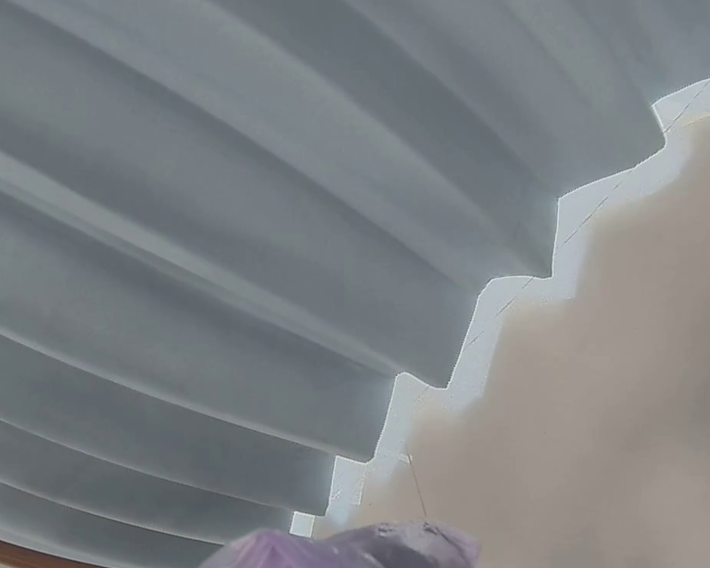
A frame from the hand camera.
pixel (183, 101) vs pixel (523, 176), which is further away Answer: Pixel (523, 176)
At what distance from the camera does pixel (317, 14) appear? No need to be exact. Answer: Approx. 35 cm
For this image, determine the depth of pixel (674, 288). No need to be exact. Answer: Approx. 36 cm
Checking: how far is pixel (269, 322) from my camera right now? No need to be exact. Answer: Approx. 59 cm
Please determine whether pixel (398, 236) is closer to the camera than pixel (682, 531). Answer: No
